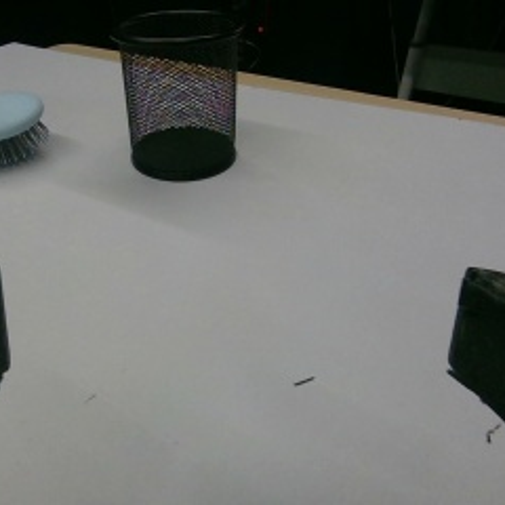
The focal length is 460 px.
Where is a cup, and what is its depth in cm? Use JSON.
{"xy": [175, 43], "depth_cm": 27.1}
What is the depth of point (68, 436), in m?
0.181
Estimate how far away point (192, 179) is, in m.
0.336
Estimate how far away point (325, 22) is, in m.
1.668
